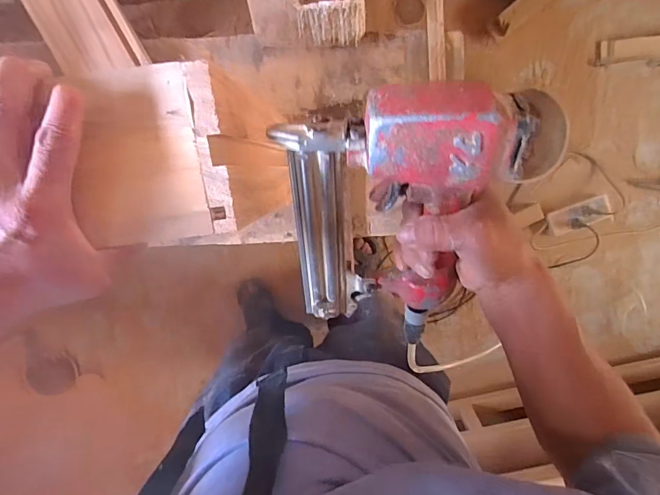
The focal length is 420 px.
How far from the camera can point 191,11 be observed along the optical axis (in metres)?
1.257

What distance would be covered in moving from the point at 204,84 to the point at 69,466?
73.54 inches

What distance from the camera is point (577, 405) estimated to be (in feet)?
1.124

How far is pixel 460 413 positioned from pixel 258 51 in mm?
1161

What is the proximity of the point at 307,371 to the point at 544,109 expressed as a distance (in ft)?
3.496

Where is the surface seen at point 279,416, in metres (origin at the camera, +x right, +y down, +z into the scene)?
(-0.041, 0.139, 0.347)

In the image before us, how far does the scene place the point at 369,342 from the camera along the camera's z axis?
639 millimetres

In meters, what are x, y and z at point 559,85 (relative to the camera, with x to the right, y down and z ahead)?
(0.686, -0.483, 1.210)

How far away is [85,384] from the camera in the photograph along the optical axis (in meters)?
1.520

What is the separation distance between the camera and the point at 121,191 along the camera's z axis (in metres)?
0.287

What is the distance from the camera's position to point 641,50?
1152mm

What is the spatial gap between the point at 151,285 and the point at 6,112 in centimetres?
123.7

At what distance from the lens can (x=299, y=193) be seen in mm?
324

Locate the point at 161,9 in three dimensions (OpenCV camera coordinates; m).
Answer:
(-0.487, -0.691, 1.251)

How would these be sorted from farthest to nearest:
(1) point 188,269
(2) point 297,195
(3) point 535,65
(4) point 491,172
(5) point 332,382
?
(1) point 188,269 > (3) point 535,65 > (5) point 332,382 > (2) point 297,195 > (4) point 491,172

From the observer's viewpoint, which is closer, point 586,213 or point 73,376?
point 586,213

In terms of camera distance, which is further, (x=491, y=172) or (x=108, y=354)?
(x=108, y=354)

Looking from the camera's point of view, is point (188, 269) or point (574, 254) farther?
point (188, 269)

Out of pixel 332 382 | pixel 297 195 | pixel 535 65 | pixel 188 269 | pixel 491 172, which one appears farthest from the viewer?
pixel 188 269

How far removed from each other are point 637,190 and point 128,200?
143.3cm

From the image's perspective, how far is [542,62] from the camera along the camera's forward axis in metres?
1.205

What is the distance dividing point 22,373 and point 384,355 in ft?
4.802

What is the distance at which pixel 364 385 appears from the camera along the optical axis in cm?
49.2
